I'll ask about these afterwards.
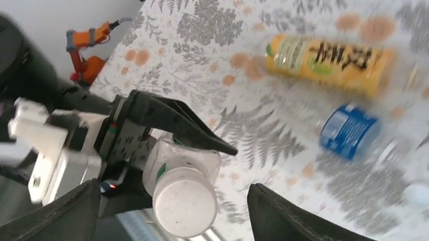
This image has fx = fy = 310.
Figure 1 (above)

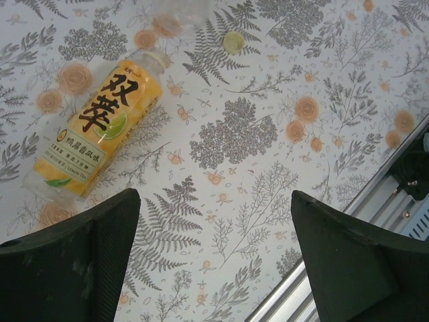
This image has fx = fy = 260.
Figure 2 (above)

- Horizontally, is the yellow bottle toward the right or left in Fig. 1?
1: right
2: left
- 1
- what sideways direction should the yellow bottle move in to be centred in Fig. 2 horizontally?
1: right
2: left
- 1
